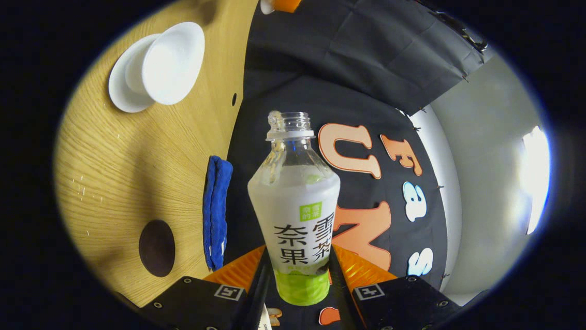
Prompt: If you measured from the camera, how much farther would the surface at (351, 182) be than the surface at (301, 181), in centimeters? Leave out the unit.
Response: 54.4

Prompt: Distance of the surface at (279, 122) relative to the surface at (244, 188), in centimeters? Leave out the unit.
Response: 48.7

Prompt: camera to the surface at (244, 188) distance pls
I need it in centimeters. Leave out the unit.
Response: 53.9

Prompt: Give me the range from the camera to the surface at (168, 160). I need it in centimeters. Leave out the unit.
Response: 18.7

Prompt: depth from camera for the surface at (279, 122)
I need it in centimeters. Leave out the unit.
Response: 9.3

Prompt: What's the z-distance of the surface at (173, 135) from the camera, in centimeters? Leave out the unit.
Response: 19.8

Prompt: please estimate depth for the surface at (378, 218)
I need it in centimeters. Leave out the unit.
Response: 57.4

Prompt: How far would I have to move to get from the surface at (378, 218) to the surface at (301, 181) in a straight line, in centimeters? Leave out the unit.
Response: 64.2

